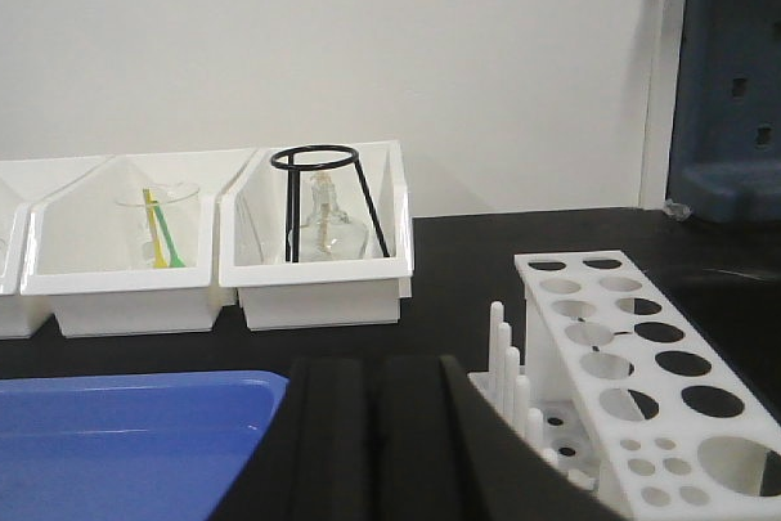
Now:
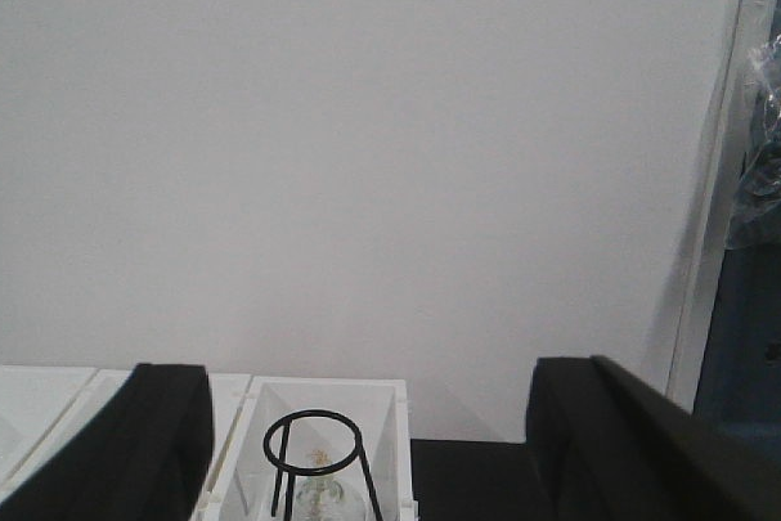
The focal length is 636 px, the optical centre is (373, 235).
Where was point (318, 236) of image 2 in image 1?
[310, 15]
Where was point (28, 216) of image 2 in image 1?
[40, 15]
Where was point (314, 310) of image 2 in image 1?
[311, 93]
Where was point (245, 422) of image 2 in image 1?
[252, 166]
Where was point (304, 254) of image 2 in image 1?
[298, 35]
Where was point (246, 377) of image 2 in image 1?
[253, 148]
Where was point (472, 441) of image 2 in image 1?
[466, 216]
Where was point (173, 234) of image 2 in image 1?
[174, 24]
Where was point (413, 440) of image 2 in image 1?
[415, 218]
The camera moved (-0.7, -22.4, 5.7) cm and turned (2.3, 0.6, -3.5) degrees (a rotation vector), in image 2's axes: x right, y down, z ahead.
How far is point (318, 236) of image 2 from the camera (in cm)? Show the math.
Same point in image 1: (310, 15)
Lens distortion: small
With the camera's turn undone = (310, 15) rotated by (-2.3, -0.6, 3.5) degrees = (317, 39)
Disparity in y = 39 - 236 = -197 px
Pixels from centre = 39 - 235 = -196 px
Depth = (focal length · move down - pixels from centre · move ahead) / disparity = (636 · (-22.4) - (-196) · 5.7) / (-197) = (-14246.4 - (-1117.2)) / (-197) = -13129.2 / (-197) = 66.6 cm
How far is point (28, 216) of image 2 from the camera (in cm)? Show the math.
Same point in image 1: (40, 15)
Lens distortion: small
With the camera's turn undone = (40, 15) rotated by (-2.3, -0.6, 3.5) degrees = (49, 22)
Disparity in y = 22 - 216 = -194 px
Pixels from centre = 22 - 235 = -213 px
Depth = (focal length · move down - pixels from centre · move ahead) / disparity = (636 · (-22.4) - (-213) · 5.7) / (-194) = (-14246.4 - (-1214.1)) / (-194) = -13032.3 / (-194) = 67.2 cm
